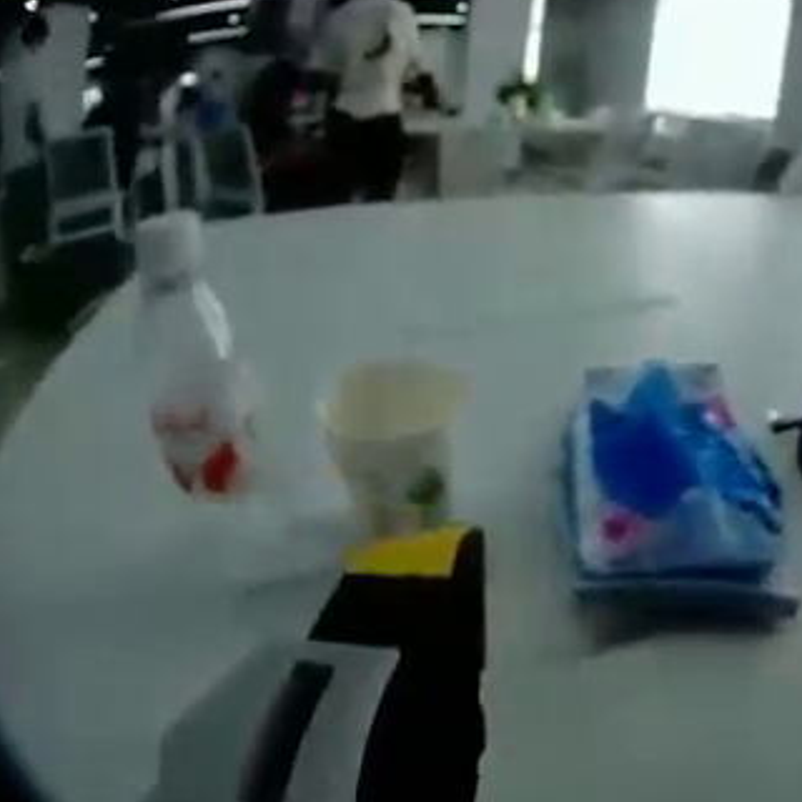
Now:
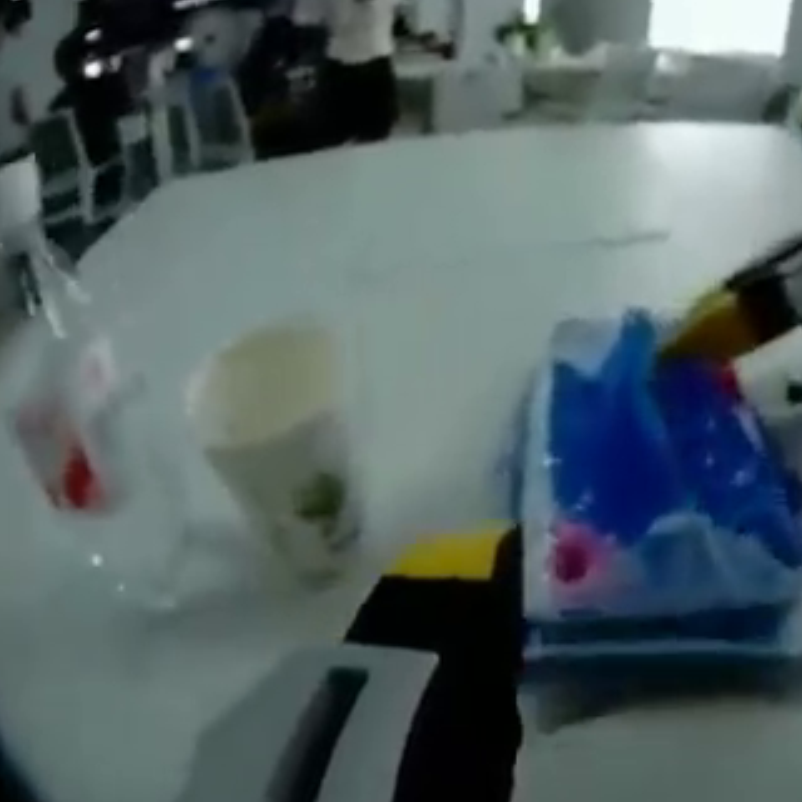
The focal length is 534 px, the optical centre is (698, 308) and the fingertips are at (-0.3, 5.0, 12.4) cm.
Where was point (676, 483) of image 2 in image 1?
[695, 471]
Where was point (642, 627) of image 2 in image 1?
[668, 574]
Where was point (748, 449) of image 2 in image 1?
[740, 461]
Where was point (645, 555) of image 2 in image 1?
[670, 521]
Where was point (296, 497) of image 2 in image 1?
[410, 486]
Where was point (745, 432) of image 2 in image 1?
[738, 450]
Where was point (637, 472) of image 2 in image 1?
[664, 467]
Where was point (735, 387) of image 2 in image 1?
[731, 417]
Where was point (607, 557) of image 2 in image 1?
[640, 525]
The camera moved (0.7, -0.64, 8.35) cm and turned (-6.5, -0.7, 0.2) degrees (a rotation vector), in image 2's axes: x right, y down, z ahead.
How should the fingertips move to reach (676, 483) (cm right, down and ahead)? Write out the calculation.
Same point in image 1: (695, 471)
Lens distortion: small
Without the rotation = (695, 471) rotated by (6.5, 0.7, -0.2) degrees = (702, 407)
Disparity in y = 407 − 483 = -76 px
Pixels from centre = 407 − 308 = 99 px
Depth = (focal length × move down − pixels from centre × move ahead) ÷ disparity = (534 × (-0.64) − 99 × 8.35) ÷ (-76) = (-341.76 − 826.65) ÷ (-76) = -1168.41 ÷ (-76) = 15.4 cm
Right of the camera ≈ -0.6 cm
Down from the camera ≈ 5.2 cm
From the fingertips = (right, down, depth) − fingertips = (-0.6, 5.2, 15.4) − (-0.3, 5.0, 12.4) = (-0.3, 0.2, 3.0) cm
Between the fingers? no
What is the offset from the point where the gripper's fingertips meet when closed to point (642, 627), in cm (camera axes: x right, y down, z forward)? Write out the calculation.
Same point in image 1: (668, 574)
Lens distortion: too large to triangulate
Estimated depth ≈ 14.4 cm
Right of the camera ≈ -1.7 cm
Down from the camera ≈ 9.9 cm
From the fingertips = (right, down, depth) − fingertips = (-1.7, 9.9, 14.4) − (-0.3, 5.0, 12.4) = (-1.4, 4.9, 2.0) cm
Between the fingers? no
